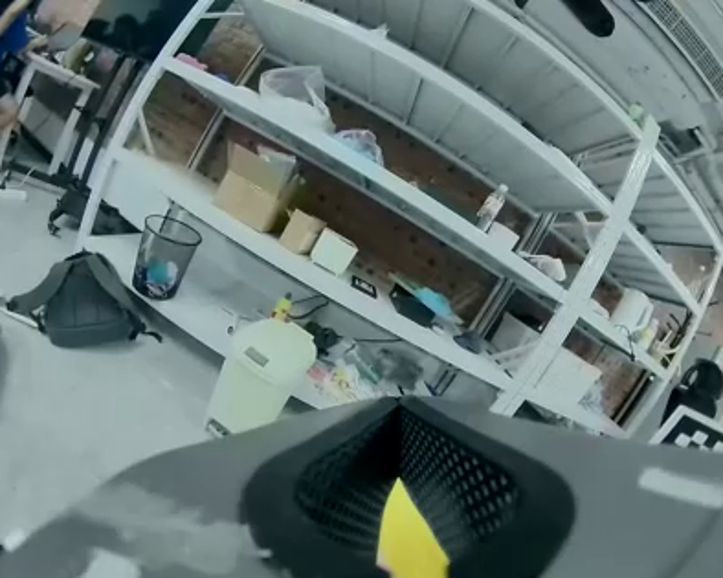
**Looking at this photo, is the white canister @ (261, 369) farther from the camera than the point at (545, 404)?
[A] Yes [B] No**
[B]

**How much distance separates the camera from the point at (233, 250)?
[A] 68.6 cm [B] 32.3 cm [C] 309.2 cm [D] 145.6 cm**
[D]

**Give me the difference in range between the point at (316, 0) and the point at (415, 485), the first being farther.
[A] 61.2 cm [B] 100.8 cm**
[B]

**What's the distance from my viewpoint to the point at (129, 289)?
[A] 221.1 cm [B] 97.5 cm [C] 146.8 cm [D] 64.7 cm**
[B]

